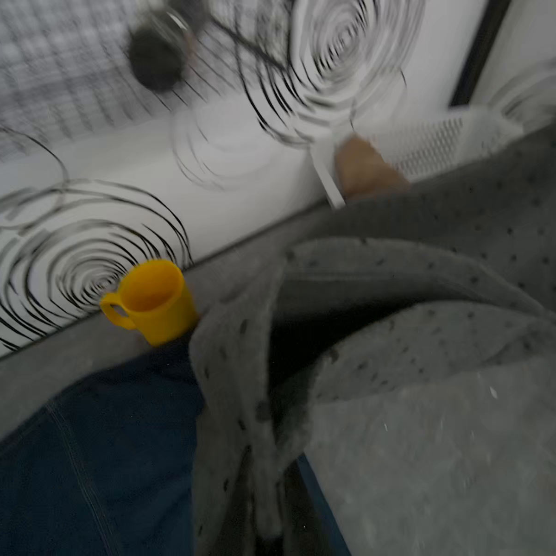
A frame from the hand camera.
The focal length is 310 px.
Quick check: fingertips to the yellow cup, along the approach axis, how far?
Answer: 0.31 m
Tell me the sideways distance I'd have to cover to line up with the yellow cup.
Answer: Left 0.15 m
